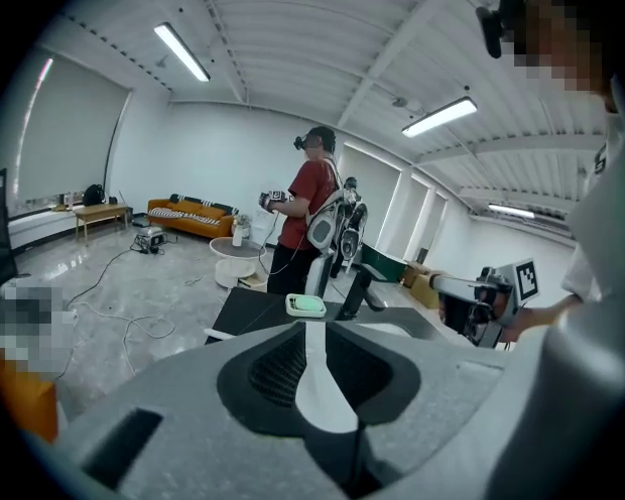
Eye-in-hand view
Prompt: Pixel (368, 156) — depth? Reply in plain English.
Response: Seen from the camera, pixel (368, 156) lies at a depth of 2.97 meters.

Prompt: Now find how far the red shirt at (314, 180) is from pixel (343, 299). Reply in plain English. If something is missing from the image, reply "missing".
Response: The 3D distance between pixel (343, 299) and the red shirt at (314, 180) comes to 1.75 meters.

